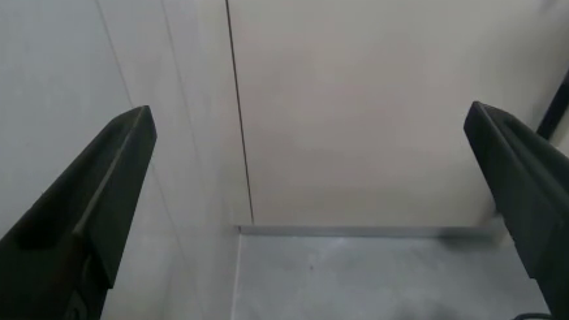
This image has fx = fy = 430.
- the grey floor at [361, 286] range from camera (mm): 737
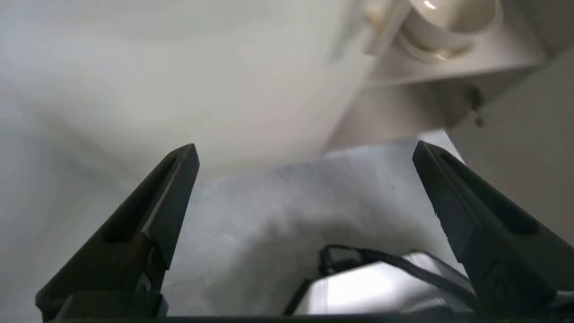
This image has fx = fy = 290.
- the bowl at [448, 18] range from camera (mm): 522
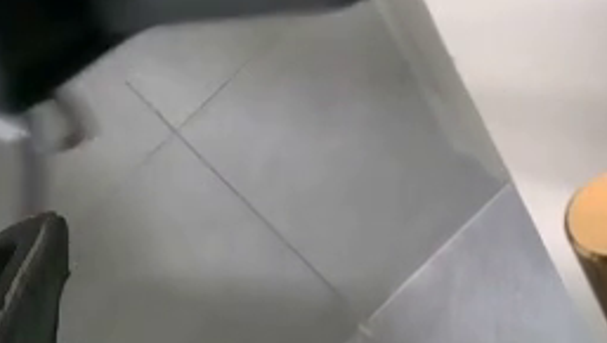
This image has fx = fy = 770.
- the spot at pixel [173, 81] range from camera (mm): 609
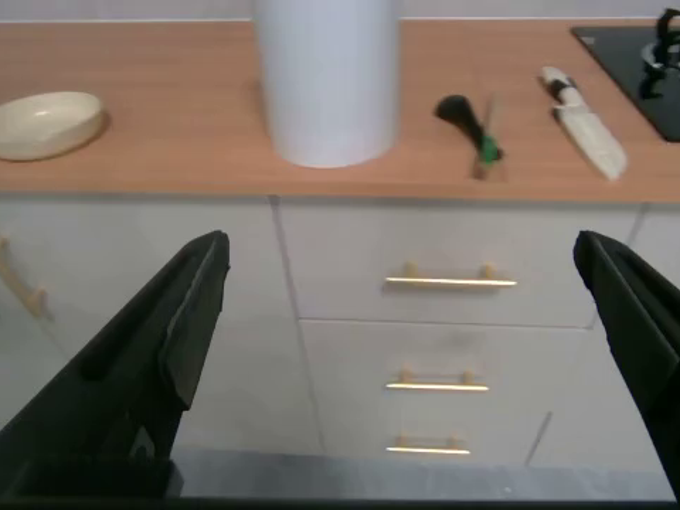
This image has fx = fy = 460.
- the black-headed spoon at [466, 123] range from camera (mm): 515
